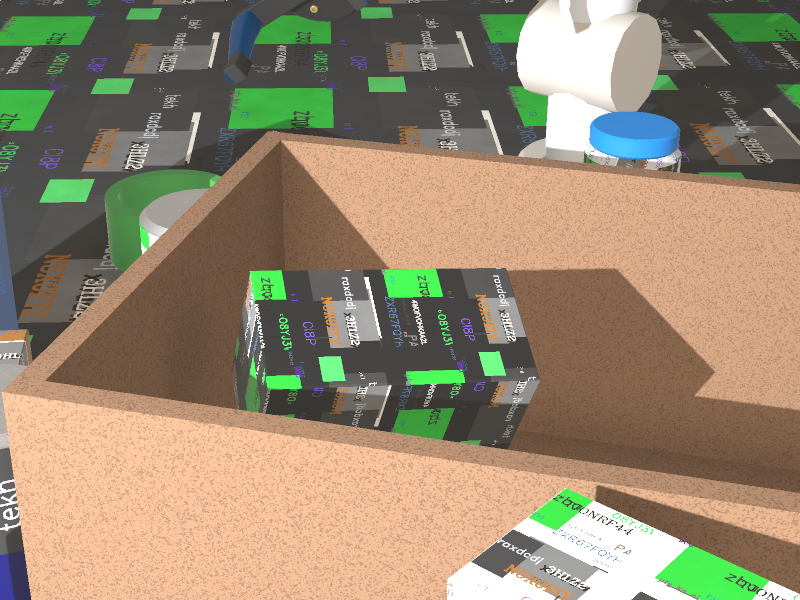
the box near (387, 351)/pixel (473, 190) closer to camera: The box near (387, 351).
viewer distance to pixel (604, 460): 775 mm.
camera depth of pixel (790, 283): 720 mm.
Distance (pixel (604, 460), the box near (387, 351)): 221 mm.
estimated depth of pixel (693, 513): 459 mm.
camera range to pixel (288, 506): 502 mm.
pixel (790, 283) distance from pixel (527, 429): 177 mm.
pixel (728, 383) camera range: 755 mm.
